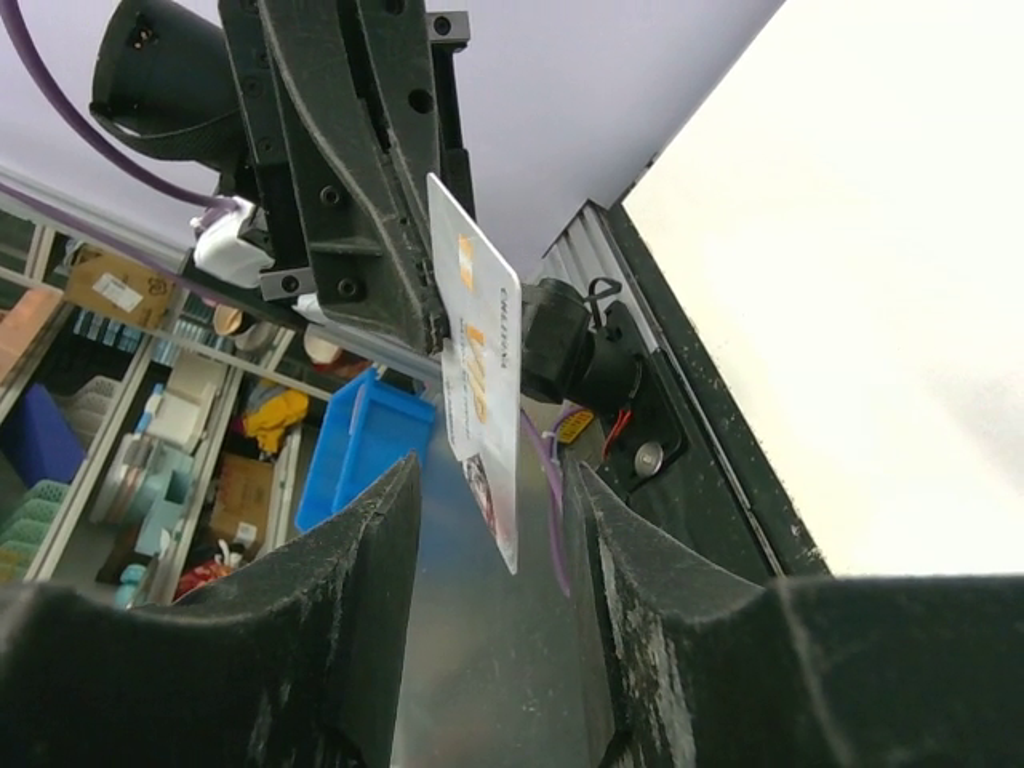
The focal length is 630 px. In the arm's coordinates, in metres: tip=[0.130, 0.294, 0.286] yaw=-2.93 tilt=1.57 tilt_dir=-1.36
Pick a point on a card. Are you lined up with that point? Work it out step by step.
Card: pixel (479, 376)
Where the gripper would land if lowered straight down: (995, 668)
Gap right in the image ≈ 0.007 m, ignoring height (the point only appears left of the landing spot because of the viewpoint)
Gap up in the image ≈ 0.020 m
Image right, in the arm's axes = (cos(yaw), sin(yaw)) = (cos(-2.93), sin(-2.93)) = (-0.978, -0.210)
Image up, in the arm's axes = (-sin(yaw), cos(yaw)) = (0.210, -0.978)
Move = gap right × image right + gap up × image up = 0.007 × (-0.978, -0.210) + 0.020 × (0.210, -0.978) = (-0.003, -0.021) m
Goal = tip + move = (0.130, 0.294) + (-0.003, -0.021) = (0.127, 0.273) m
Length of the move = √((-0.003)² + (-0.021)²) = 0.021 m
Lined up (within 0.02 m)? 0.021 ≥ 0.02, so no
